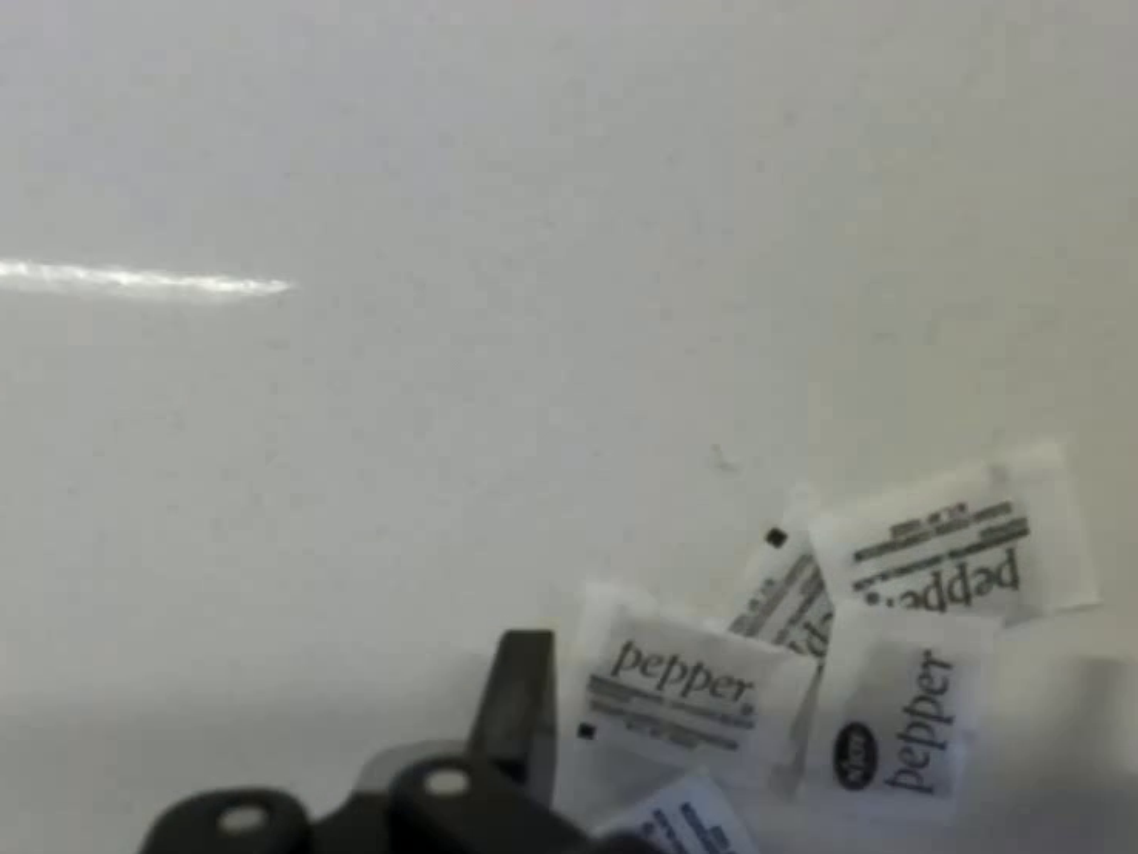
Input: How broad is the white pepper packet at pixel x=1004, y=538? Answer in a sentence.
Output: The width across the white pepper packet at pixel x=1004, y=538 works out to 22 mm.
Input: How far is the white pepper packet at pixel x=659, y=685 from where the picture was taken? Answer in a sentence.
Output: The camera is separated from the white pepper packet at pixel x=659, y=685 by 178 mm.
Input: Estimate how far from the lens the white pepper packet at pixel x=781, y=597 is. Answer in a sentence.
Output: The white pepper packet at pixel x=781, y=597 is at a depth of 173 mm.
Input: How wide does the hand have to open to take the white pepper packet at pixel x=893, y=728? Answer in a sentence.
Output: To fit around the white pepper packet at pixel x=893, y=728, the fingers should spread 25 mm.
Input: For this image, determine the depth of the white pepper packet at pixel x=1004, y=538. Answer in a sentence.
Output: The distance from the camera to the white pepper packet at pixel x=1004, y=538 is 169 mm.
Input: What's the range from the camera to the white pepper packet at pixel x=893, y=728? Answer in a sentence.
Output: The white pepper packet at pixel x=893, y=728 appears at a camera distance of 179 mm.
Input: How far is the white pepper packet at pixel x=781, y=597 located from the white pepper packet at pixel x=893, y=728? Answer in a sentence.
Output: In the real scene, the white pepper packet at pixel x=781, y=597 and the white pepper packet at pixel x=893, y=728 are separated by 29 mm, point to point.
